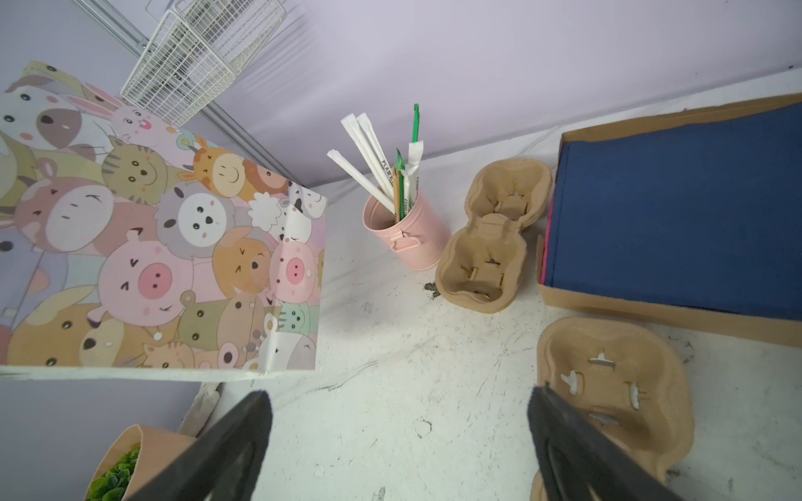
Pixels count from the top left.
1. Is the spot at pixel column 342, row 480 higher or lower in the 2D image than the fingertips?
lower
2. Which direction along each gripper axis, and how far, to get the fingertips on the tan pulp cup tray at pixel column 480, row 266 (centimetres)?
right 12.0 cm, down 11.7 cm and forward 27.1 cm
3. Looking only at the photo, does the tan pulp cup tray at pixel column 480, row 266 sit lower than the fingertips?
no
